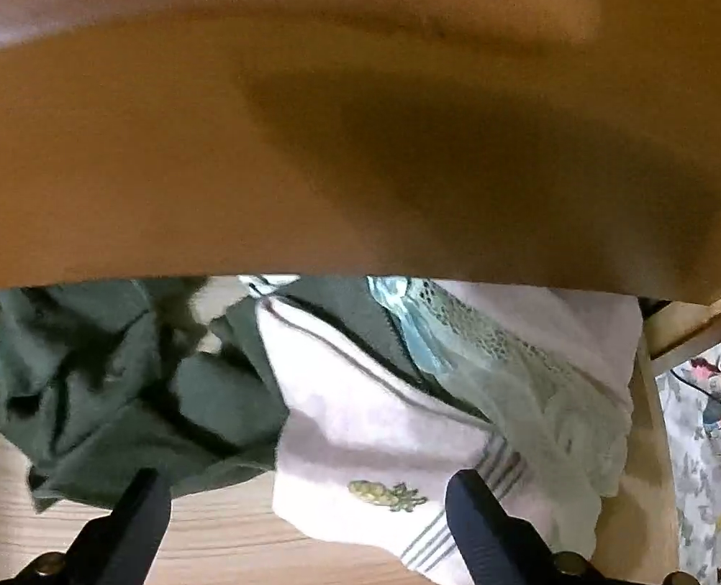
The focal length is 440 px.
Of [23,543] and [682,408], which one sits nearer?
[23,543]

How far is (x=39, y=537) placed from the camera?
0.13 meters

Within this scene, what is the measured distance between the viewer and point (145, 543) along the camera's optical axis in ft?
0.28

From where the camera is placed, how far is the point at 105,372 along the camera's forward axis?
0.510 ft

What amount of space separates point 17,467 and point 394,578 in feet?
0.57

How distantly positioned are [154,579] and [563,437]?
0.17m

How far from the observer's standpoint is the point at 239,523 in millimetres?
156

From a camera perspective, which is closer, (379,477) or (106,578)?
(106,578)

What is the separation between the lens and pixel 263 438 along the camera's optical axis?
164mm

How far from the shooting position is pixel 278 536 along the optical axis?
157mm

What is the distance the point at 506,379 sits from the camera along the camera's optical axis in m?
0.14

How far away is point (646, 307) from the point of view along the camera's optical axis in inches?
7.78

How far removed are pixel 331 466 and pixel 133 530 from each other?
0.08 metres

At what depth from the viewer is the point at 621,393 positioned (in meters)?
0.14

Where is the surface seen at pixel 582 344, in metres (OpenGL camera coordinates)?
(0.078, -0.015, -0.139)

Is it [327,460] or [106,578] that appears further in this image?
[327,460]

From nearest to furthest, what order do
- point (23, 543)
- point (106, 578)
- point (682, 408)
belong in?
1. point (106, 578)
2. point (23, 543)
3. point (682, 408)

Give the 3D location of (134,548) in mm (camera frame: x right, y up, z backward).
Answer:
(-51, -58, -78)

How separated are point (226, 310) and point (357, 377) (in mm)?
73

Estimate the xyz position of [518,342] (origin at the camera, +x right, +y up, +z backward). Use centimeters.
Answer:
(5.3, -1.5, -14.0)

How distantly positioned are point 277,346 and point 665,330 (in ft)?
0.63

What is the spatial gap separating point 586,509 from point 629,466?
0.186 ft

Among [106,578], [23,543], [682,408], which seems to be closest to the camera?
[106,578]
